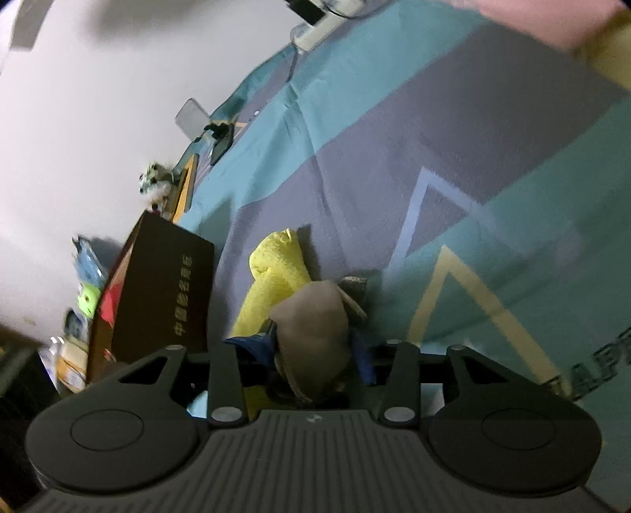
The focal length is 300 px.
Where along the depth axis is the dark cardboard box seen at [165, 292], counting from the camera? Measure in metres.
About 0.282 metres.
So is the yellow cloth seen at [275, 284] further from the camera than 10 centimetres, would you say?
Yes
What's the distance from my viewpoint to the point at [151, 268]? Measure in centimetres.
Approximately 28.0 centimetres.
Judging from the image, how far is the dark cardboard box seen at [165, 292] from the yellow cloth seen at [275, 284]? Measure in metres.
Close to 0.152 metres.
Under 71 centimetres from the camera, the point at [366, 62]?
Yes
